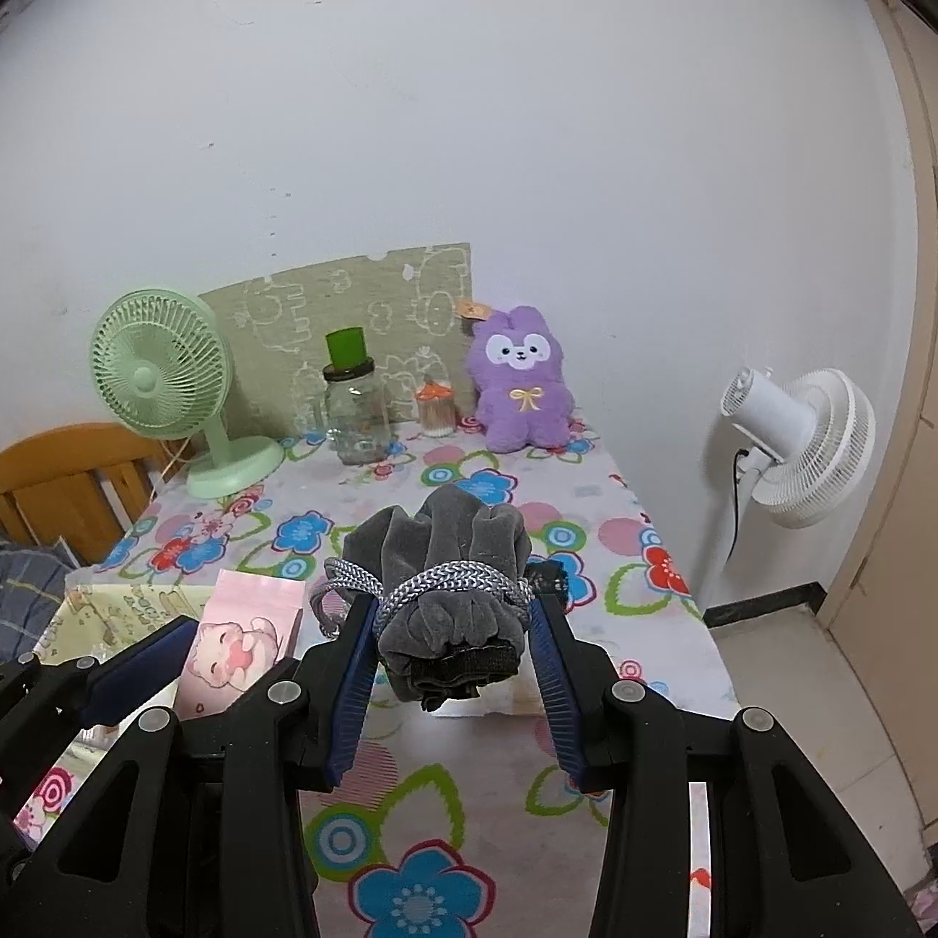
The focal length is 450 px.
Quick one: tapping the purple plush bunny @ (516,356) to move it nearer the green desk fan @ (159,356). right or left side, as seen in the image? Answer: right
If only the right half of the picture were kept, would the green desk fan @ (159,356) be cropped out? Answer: yes
